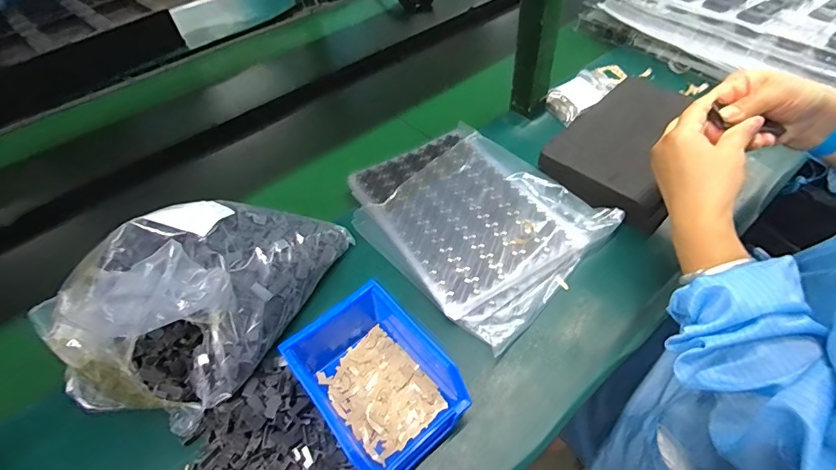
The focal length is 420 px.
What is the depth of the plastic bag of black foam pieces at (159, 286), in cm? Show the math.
Edges: (81, 406), (278, 210)
Actual span ≈ 27.6 cm
Span in the image = sqrt((278 - 81)^2 + (406 - 210)^2) = 278 px
Depth = focal length * actual span / span in the image = 420 * 27.6 / 278 = 41.7 cm
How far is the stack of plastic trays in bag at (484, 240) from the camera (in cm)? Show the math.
Edges: (352, 172), (532, 322)
Actual span ≈ 29.9 cm
Span in the image = sqrt((532 - 352)^2 + (322 - 172)^2) = 234 px
Depth = focal length * actual span / span in the image = 420 * 29.9 / 234 = 53.7 cm
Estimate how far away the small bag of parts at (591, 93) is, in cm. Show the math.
Edges: (553, 115), (616, 64)
Actual span ≈ 13.5 cm
Span in the image = sqrt((616 - 553)^2 + (115 - 64)^2) = 81 px
Depth = focal length * actual span / span in the image = 420 * 13.5 / 81 = 70.0 cm
